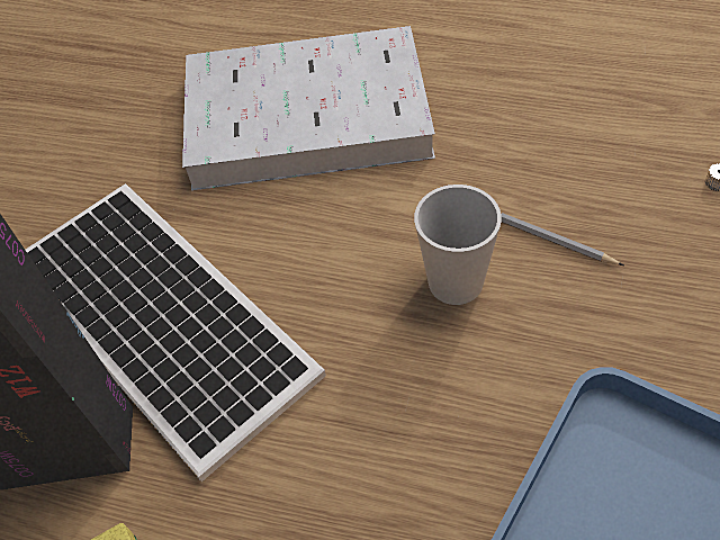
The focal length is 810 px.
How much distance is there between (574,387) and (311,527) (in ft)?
0.745

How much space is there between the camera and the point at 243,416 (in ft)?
2.121

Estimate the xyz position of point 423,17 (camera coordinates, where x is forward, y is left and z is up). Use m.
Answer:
(0.949, -0.074, 0.295)

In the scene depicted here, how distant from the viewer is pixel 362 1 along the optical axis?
3.200ft

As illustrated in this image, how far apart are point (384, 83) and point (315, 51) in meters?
0.093

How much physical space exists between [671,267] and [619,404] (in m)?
0.150

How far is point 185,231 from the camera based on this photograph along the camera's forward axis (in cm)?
78.7

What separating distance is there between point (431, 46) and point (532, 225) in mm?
283

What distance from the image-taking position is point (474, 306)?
0.710 metres

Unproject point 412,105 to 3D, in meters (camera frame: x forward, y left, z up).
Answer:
(0.814, -0.053, 0.165)

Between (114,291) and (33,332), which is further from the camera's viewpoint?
(114,291)

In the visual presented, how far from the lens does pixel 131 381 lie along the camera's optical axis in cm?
67.7

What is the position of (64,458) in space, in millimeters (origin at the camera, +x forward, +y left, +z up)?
(613, 222, -141)

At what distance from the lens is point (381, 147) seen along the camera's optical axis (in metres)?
0.798

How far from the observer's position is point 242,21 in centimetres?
97.1

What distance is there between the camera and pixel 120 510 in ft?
2.058

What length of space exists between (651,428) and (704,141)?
0.326 meters

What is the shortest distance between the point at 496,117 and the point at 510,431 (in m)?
0.352

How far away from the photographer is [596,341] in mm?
680
